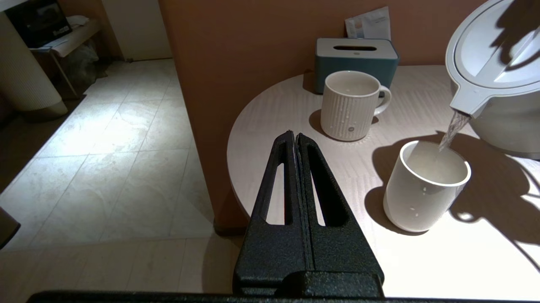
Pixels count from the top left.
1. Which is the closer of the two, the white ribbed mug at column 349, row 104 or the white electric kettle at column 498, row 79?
white electric kettle
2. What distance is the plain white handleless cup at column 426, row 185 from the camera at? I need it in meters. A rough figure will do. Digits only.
0.29
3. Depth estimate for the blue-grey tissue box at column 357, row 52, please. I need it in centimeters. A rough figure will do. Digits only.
56
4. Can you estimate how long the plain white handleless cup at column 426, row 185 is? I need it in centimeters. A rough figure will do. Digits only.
11
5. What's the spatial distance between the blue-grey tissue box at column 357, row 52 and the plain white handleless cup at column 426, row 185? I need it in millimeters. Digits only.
369
